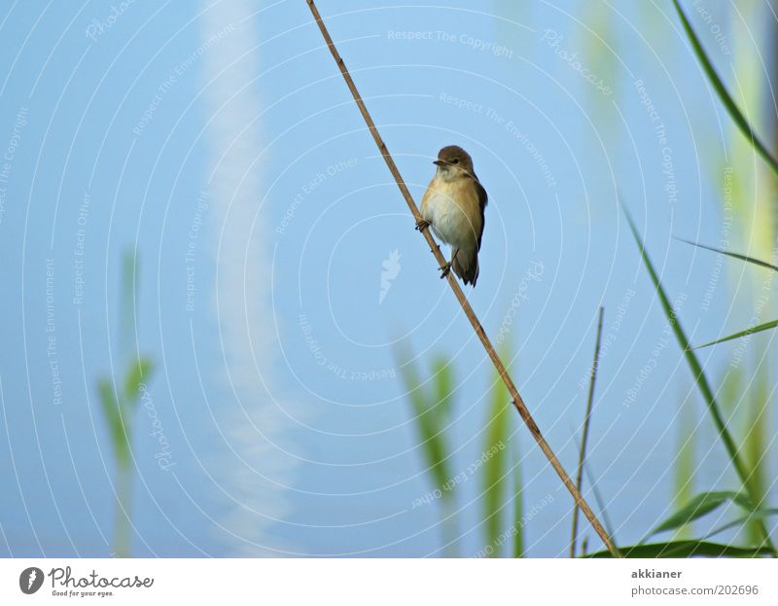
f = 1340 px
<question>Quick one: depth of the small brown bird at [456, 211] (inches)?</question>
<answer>It's roughly 43.7 in from the lens.</answer>
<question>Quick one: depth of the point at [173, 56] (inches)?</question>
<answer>It's roughly 40.2 in from the lens.</answer>
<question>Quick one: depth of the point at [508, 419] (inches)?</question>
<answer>It's roughly 38.9 in from the lens.</answer>
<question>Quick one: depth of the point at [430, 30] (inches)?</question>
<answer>It's roughly 41.1 in from the lens.</answer>
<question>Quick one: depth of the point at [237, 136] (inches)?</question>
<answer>It's roughly 40.5 in from the lens.</answer>
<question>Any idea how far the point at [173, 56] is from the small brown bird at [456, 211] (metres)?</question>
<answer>Just about 0.262 m.</answer>
